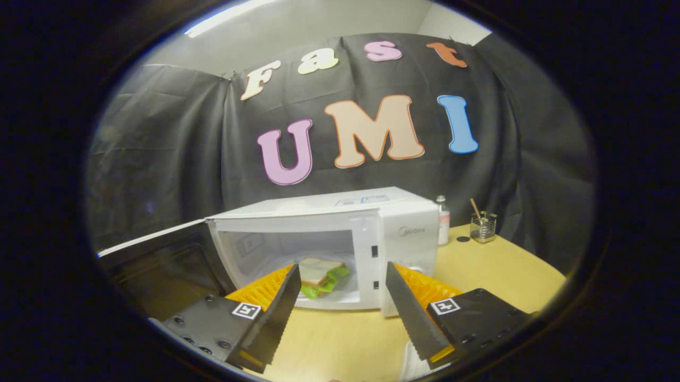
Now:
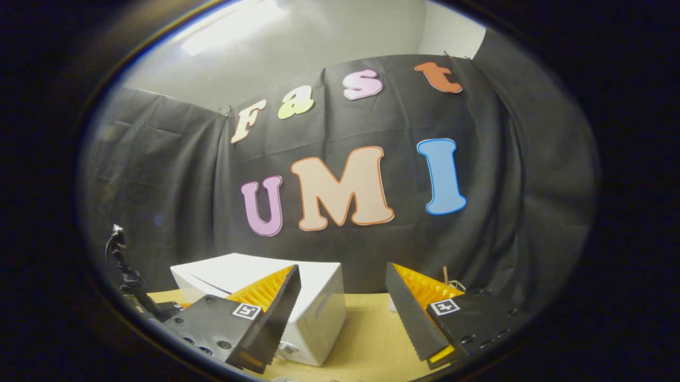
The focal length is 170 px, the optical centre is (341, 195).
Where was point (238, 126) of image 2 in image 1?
[249, 84]
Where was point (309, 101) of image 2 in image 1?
[333, 59]
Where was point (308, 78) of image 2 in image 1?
[325, 44]
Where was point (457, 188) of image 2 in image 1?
[470, 134]
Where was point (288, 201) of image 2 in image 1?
[319, 143]
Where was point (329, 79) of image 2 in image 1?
[349, 45]
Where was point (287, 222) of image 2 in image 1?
[317, 164]
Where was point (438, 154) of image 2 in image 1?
[453, 106]
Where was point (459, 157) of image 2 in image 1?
[469, 112]
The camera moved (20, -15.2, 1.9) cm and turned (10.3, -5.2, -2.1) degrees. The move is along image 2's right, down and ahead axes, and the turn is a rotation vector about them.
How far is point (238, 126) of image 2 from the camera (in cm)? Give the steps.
Same point in image 1: (249, 84)
Lens distortion: too large to triangulate
Depth ≈ 89.2 cm
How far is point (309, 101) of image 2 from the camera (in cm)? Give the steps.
Same point in image 1: (333, 59)
Lens distortion: too large to triangulate
Depth ≈ 71.1 cm
